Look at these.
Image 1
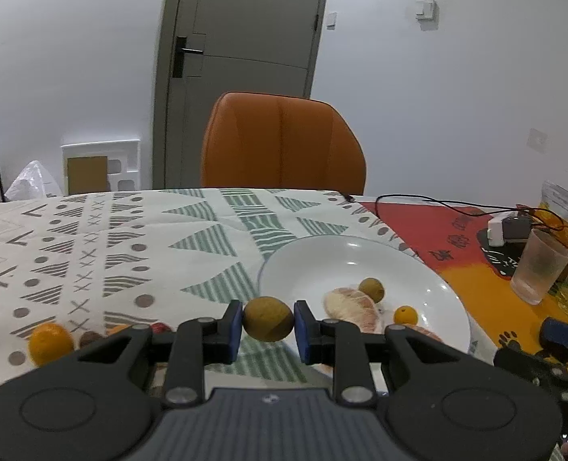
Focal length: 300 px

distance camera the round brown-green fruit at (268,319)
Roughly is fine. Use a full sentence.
The distance from the camera to the round brown-green fruit at (268,319) comes out to 13 centimeters.

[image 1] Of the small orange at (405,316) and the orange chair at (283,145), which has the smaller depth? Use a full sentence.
Comparing how far the small orange at (405,316) and the orange chair at (283,145) are from the camera, the nearer is the small orange.

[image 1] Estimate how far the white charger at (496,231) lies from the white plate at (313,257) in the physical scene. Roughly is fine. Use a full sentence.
The straight-line distance between the white plate at (313,257) and the white charger at (496,231) is 45 centimeters.

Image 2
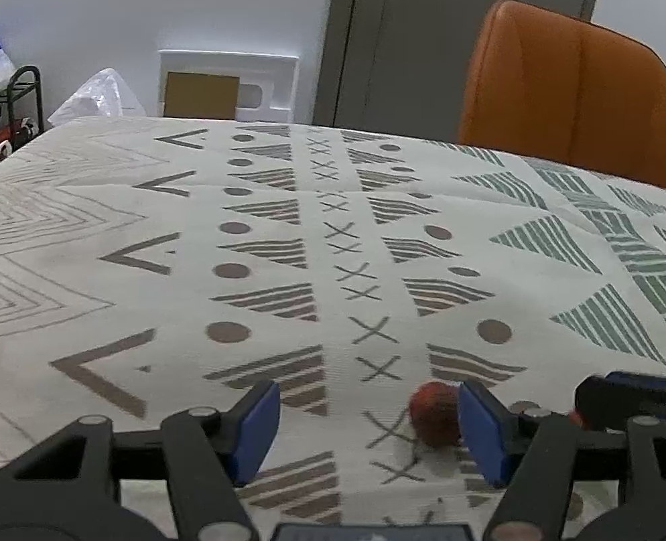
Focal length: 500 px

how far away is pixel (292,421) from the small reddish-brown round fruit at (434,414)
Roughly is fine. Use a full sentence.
Going straight from the small reddish-brown round fruit at (434,414) to pixel (292,421) covers 5 centimeters.

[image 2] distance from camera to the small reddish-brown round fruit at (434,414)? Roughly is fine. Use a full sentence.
The distance from the camera to the small reddish-brown round fruit at (434,414) comes out to 18 centimeters.

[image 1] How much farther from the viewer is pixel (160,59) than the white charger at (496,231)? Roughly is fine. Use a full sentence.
Pixel (160,59) is farther from the camera than the white charger at (496,231) by 79 centimeters.

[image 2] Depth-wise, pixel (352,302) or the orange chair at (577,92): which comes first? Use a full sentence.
Pixel (352,302) and the orange chair at (577,92) differ in depth, and the closer of them is pixel (352,302).

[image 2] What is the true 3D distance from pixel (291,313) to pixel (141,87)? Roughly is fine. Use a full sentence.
The distance of pixel (291,313) from pixel (141,87) is about 160 centimeters.

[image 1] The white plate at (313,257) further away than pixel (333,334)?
Yes

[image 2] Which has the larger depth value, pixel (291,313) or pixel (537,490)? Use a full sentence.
For pixel (291,313) versus pixel (537,490), the deeper object is pixel (291,313).

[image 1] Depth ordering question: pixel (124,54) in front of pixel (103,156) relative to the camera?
Yes

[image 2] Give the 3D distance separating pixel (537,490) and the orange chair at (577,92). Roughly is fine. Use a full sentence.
The real-world distance between pixel (537,490) and the orange chair at (577,92) is approximately 80 centimeters.

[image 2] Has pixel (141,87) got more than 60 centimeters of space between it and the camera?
Yes

